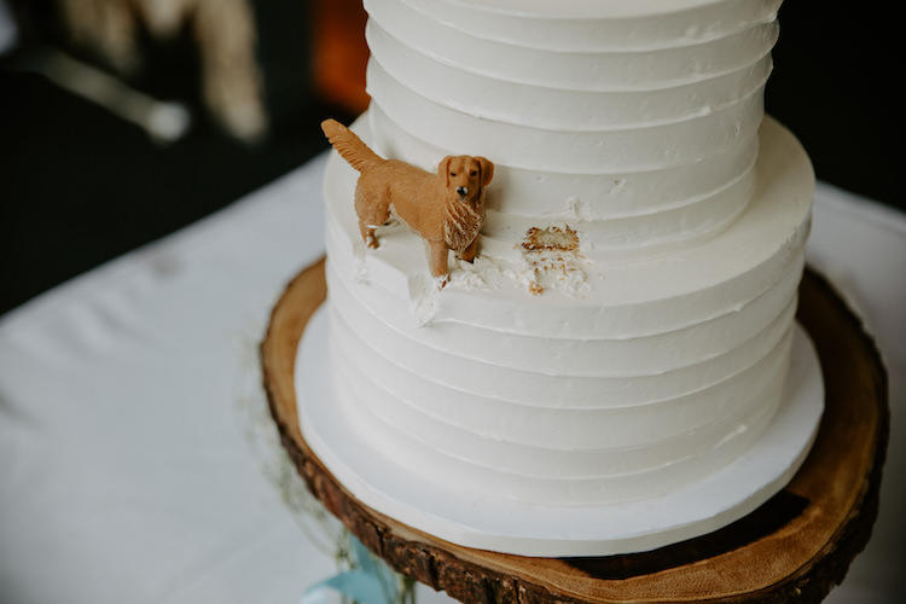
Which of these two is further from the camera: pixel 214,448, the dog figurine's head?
Pixel 214,448
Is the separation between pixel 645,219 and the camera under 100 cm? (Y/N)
Y
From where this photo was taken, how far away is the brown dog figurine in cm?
59.0 cm
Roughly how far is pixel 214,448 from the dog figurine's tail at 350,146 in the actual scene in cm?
36.0 cm
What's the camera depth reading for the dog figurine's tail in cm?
61.4 cm
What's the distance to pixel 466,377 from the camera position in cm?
61.3 cm
